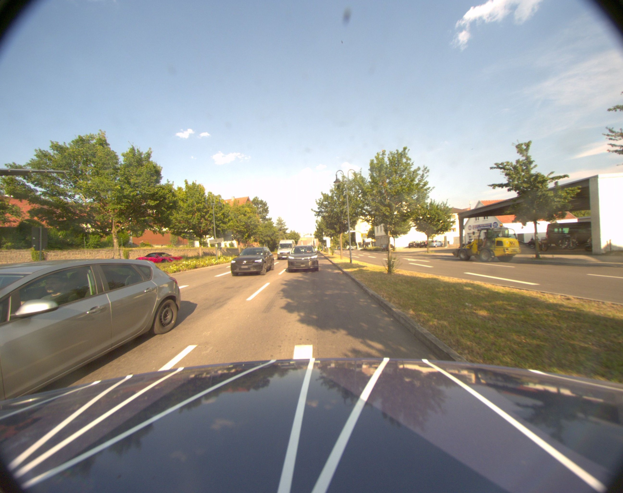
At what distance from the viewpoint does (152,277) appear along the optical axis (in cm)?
413

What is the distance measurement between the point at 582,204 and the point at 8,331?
4073 centimetres

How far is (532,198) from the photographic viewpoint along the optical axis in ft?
48.0

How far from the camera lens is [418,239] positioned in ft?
167

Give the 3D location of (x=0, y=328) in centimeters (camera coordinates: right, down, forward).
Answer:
(-292, 75, 205)

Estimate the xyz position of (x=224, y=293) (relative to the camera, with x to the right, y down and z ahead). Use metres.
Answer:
(-3.37, 1.67, 8.31)

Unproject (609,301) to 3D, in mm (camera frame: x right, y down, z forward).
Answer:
(7375, 1289, 5429)

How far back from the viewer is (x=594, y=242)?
47.6ft

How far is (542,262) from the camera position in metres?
14.1

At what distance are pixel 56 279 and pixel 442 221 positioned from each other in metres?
30.4

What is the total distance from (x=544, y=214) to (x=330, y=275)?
47.8 ft

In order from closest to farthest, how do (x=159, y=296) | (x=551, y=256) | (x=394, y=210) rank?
(x=159, y=296)
(x=394, y=210)
(x=551, y=256)

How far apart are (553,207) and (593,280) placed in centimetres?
834

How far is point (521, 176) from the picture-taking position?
1497 cm

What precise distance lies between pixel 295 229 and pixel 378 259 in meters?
49.6

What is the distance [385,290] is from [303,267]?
6.08 metres

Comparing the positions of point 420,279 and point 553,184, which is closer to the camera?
point 420,279

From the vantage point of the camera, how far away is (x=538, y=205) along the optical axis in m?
14.6

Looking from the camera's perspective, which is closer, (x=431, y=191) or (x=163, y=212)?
(x=431, y=191)

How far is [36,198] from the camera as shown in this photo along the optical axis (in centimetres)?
1107

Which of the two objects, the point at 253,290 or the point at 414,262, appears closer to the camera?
the point at 253,290

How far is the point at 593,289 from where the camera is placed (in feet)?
21.7

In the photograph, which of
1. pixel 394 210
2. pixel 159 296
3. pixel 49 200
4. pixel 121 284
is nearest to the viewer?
pixel 121 284
